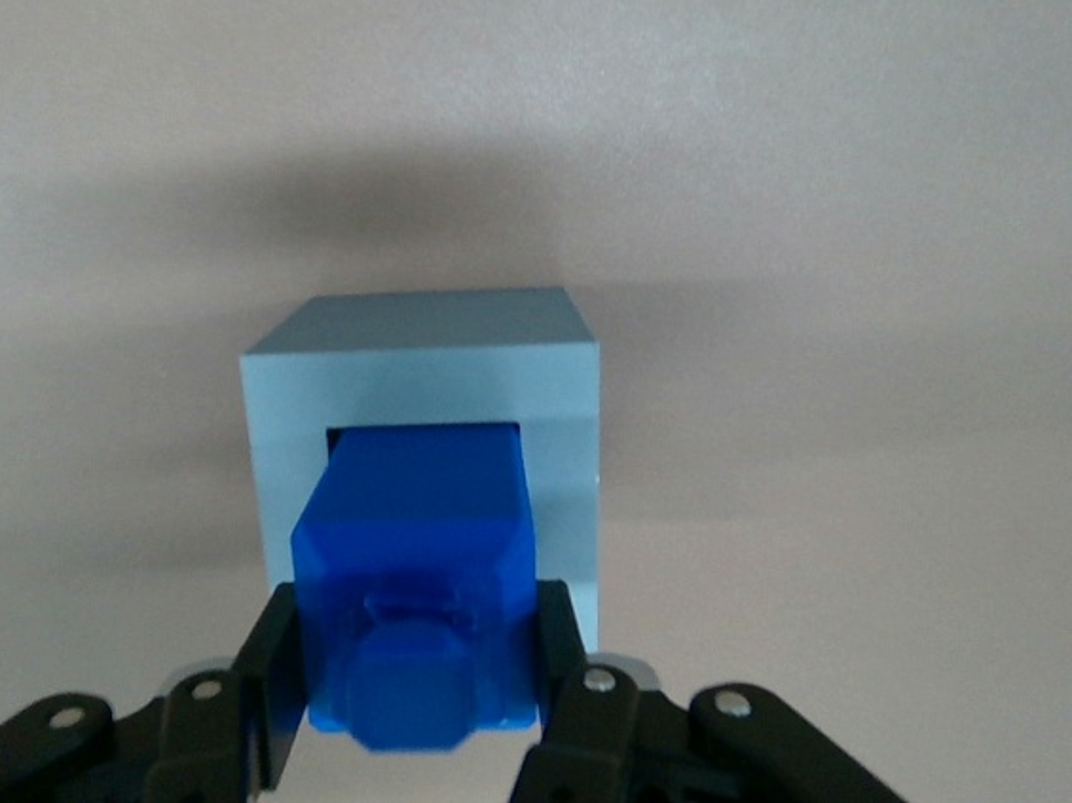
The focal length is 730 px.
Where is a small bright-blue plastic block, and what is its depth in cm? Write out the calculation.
Pixel: (412, 538)
Edges: (296, 592), (533, 583)
Apparent size = √((533 - 296)² + (592 - 583)²) = 237 px
Real size ≈ 4.4 cm
Distance = focal length × real size / apparent size = 730 × 4.4 / 237 = 13.6 cm
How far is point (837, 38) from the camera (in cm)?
23.5
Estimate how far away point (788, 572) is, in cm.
28.4
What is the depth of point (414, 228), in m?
0.252
